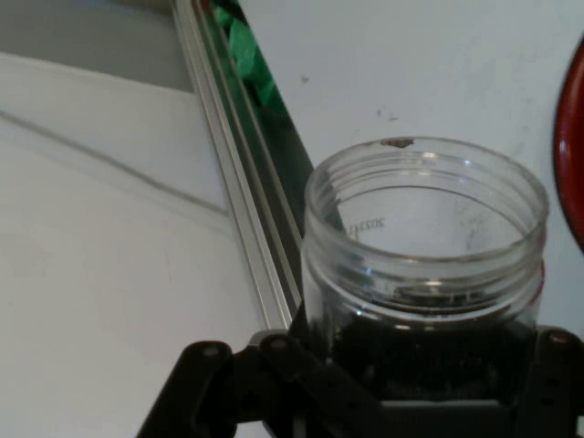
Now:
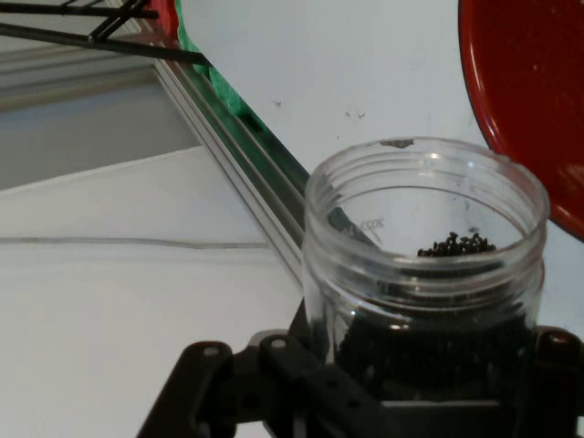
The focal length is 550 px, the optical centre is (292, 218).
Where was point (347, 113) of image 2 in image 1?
[379, 112]
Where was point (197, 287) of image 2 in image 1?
[144, 226]
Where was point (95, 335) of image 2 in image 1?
[24, 232]
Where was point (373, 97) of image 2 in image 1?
[415, 106]
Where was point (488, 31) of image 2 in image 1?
out of view
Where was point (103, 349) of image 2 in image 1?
[27, 250]
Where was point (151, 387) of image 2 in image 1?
[64, 304]
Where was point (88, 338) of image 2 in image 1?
[15, 232]
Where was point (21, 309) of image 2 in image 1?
out of view
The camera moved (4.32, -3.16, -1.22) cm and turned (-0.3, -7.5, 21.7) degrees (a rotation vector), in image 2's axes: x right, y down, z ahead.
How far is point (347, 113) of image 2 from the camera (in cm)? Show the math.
Same point in image 1: (379, 112)
Lens distortion: small
With the camera's turn undone = (379, 112) rotated by (0.3, 7.5, -21.7) degrees = (405, 67)
Disparity in x = 405 - 347 = 58 px
Pixels from centre = 405 - 292 = 113 px
Depth = (focal length * move right - pixels from centre * move ahead) / disparity = (550 * 4.32 - 113 * (-1.22)) / 58 = (2376 - (-137.86)) / 58 = 2513.86 / 58 = 43.3 cm
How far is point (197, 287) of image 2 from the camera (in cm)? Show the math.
Same point in image 1: (144, 226)
Lens distortion: small
With the camera's turn undone = (144, 226) rotated by (0.3, 7.5, -21.7) degrees = (230, 263)
Disparity in x = 230 - 197 = 33 px
Pixels from centre = 230 - 292 = -62 px
Depth = (focal length * move right - pixels from centre * move ahead) / disparity = (550 * 4.32 - (-62) * (-1.22)) / 33 = (2376 - 75.64) / 33 = 2300.36 / 33 = 69.7 cm
